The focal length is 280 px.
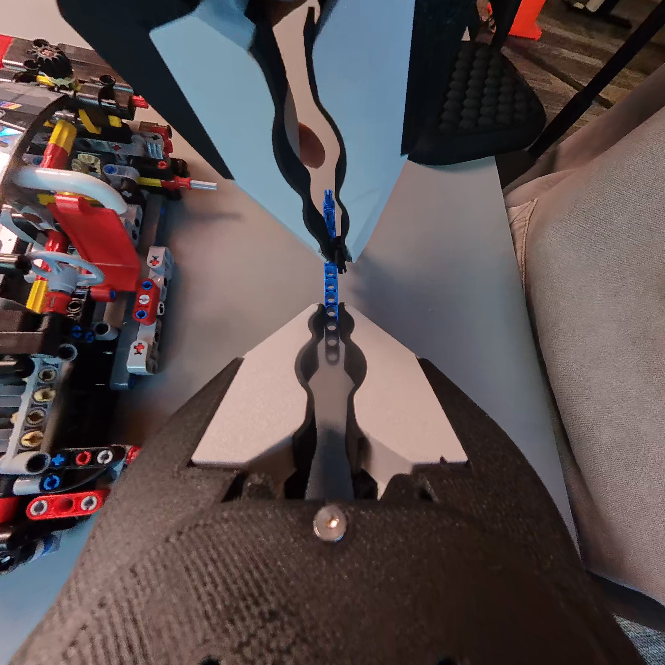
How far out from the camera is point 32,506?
103 millimetres

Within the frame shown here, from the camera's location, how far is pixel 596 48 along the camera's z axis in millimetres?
1974

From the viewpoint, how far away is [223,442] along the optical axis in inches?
2.69

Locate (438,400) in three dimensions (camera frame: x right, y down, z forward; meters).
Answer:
(0.030, 0.019, 0.080)

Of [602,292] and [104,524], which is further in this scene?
[602,292]

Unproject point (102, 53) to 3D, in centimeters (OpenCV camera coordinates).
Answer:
(-5.9, -7.1, 7.2)

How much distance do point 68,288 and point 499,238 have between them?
27.5cm

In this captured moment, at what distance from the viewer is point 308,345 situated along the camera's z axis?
10.2 centimetres

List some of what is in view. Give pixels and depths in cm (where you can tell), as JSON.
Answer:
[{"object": "black mesh chair", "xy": [486, 90]}, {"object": "partly built lego vehicle", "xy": [82, 245], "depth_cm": 13.1}, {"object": "grey axle", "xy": [203, 186], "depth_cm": 17.2}, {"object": "grey table", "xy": [432, 287], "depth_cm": 20.2}, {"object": "thin blue lego beam", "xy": [331, 284], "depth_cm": 15.5}]

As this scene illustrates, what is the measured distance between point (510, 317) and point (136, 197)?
0.838 feet

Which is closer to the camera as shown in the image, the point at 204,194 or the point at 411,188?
the point at 204,194

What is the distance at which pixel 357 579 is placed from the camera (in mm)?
44

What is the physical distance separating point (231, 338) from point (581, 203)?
0.248 m

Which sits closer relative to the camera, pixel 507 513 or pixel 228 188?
pixel 507 513

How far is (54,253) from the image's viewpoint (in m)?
0.101

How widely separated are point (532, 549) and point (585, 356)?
0.544 feet

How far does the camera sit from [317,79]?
7.5 cm

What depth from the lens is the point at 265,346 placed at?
4.00 inches
